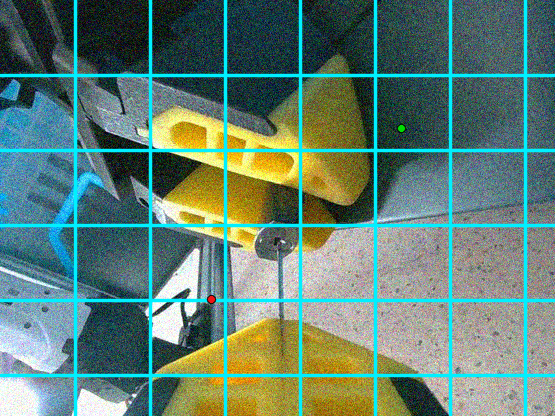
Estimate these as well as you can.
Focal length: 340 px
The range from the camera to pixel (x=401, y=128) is 93 mm.
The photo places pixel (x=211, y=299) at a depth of 486 mm.
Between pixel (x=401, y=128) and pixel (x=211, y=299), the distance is 440 mm.
